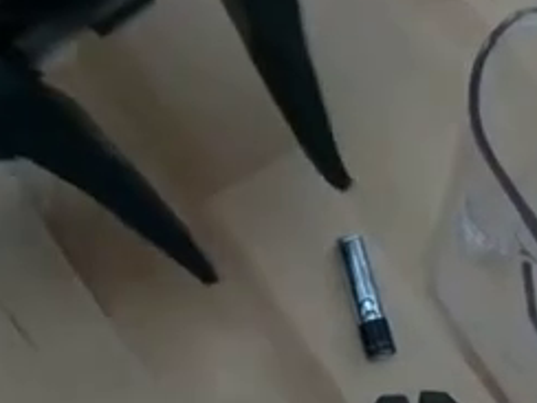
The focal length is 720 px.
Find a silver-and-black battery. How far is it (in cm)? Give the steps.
Pixel: (375, 331)
Endpoints: (352, 237), (381, 357)
Size in pixels = √((381 - 352)² + (357 - 237)²) = 123 px
Physical size ≈ 4.3 cm
Depth = focal length · physical size / size in pixels = 720 · 4.3 / 123 = 25.2 cm
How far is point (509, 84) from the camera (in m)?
0.279
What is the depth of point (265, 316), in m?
0.247
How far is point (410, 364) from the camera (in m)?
0.246
